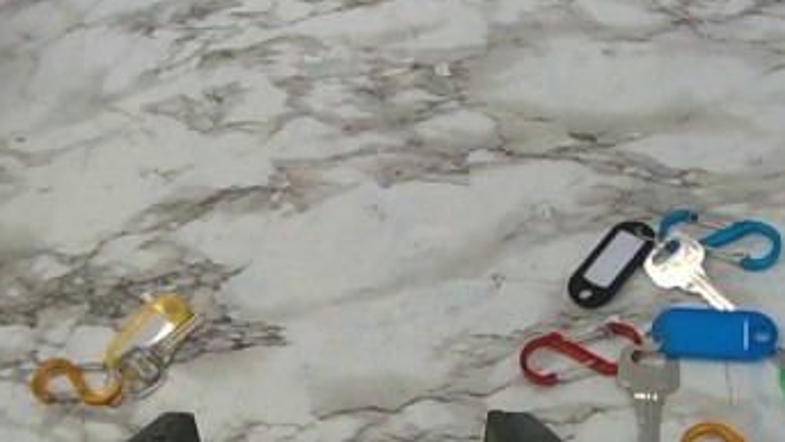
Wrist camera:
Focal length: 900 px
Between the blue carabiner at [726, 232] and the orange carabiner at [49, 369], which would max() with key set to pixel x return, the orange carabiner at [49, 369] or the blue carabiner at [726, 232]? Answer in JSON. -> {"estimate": "the blue carabiner"}
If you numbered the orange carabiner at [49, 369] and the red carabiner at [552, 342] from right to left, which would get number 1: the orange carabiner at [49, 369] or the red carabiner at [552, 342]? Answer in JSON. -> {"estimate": "the red carabiner"}
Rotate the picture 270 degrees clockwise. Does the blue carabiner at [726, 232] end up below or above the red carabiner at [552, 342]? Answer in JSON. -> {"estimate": "above"}
